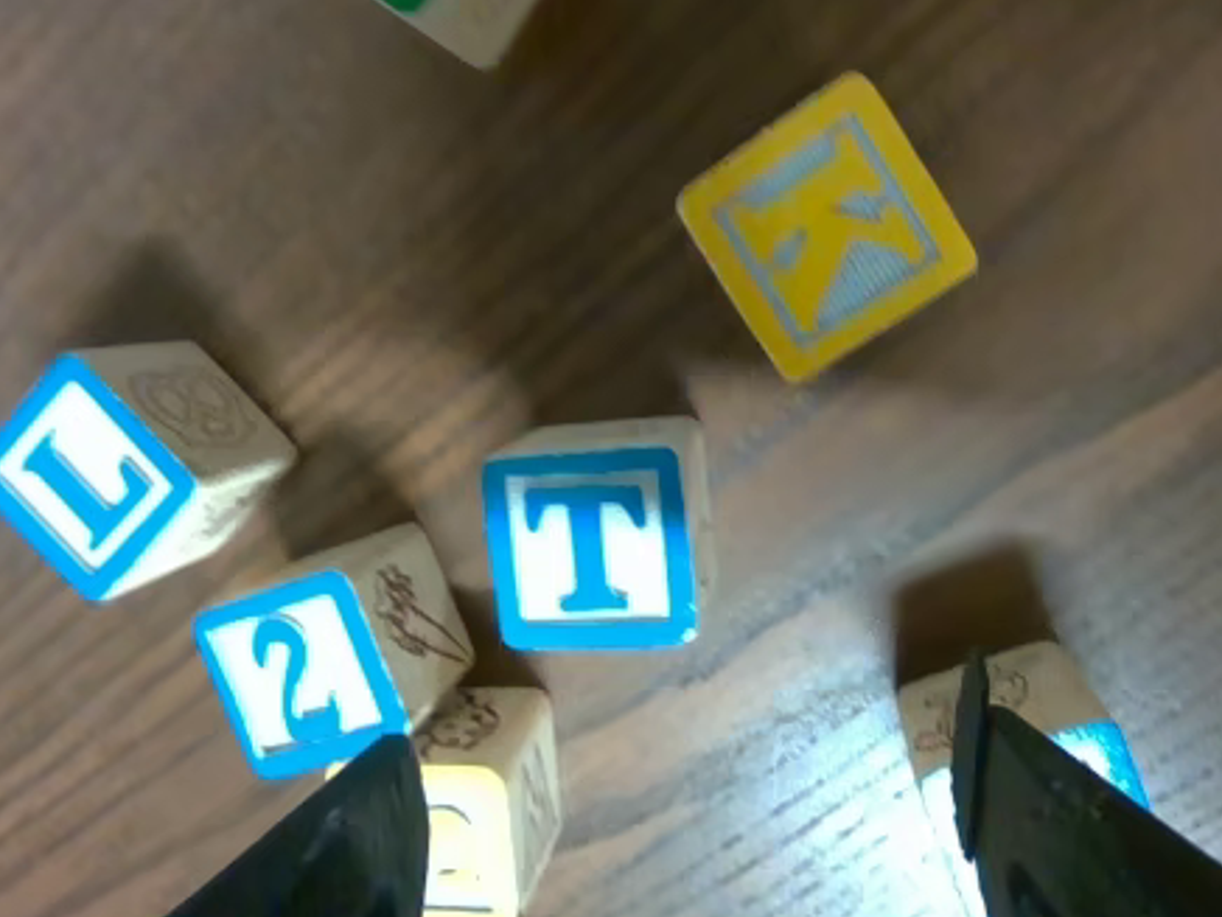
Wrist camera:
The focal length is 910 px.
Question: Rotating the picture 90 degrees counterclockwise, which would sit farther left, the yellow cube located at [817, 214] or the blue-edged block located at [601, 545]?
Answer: the yellow cube

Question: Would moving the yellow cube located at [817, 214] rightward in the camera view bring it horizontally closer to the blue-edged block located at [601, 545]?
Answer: no

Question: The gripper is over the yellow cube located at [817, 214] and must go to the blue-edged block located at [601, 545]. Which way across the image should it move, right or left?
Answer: left

